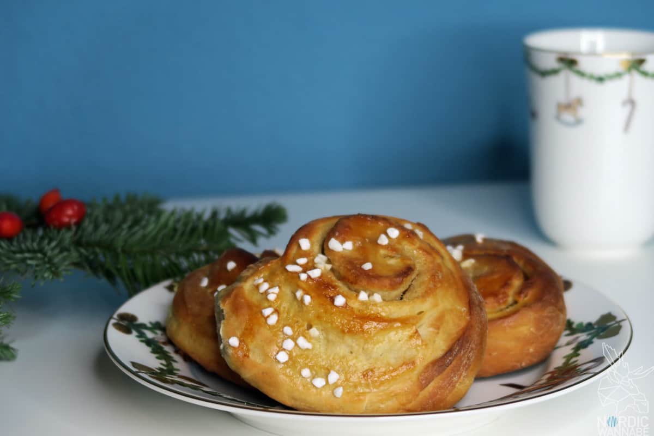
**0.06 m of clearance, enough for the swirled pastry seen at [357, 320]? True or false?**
False

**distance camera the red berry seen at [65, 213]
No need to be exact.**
0.55 m

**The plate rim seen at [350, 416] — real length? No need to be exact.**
0.18 m

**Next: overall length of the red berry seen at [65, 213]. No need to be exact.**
0.02 m

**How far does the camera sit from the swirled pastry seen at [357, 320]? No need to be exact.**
0.42 m

